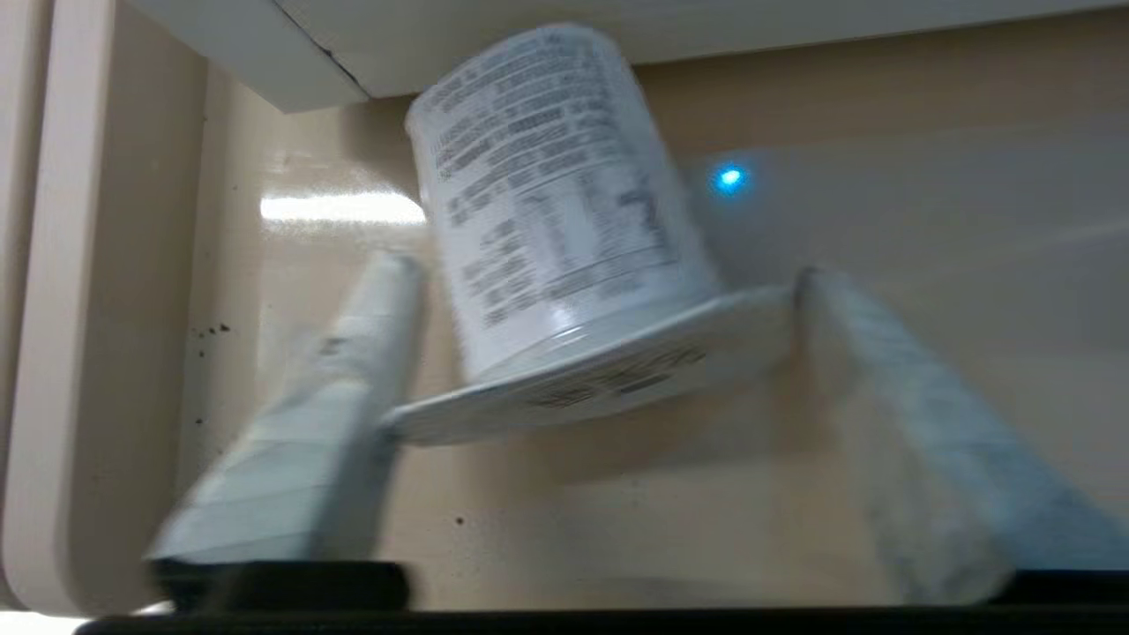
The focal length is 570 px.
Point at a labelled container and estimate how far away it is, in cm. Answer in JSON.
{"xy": [554, 197], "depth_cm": 9.3}
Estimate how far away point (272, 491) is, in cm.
7.0
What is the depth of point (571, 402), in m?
0.104
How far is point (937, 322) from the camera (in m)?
0.125
